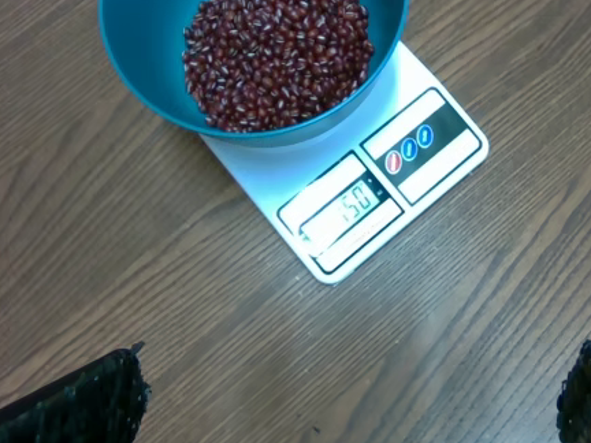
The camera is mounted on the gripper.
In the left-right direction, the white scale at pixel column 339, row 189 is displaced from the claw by 1.4 cm to the left.
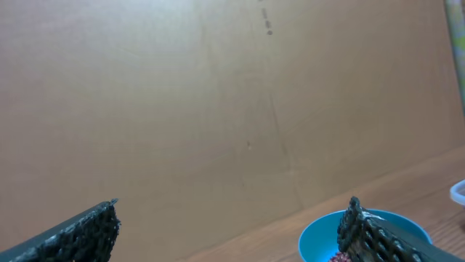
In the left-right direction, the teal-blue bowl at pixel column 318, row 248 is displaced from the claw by 14.3 cm to the right.
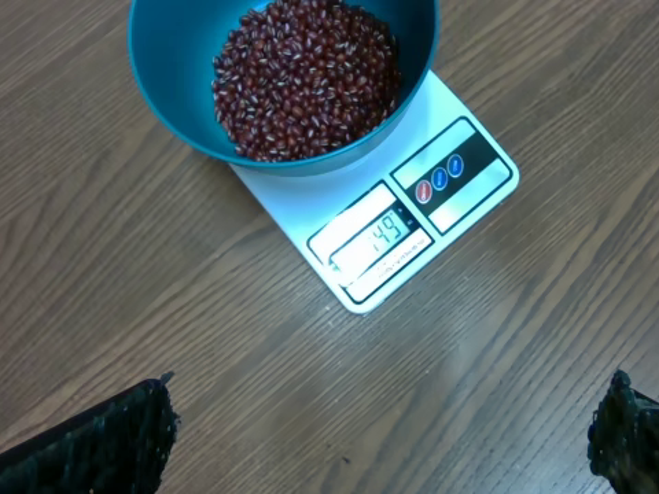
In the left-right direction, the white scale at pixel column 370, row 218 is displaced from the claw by 1.4 cm to the left.
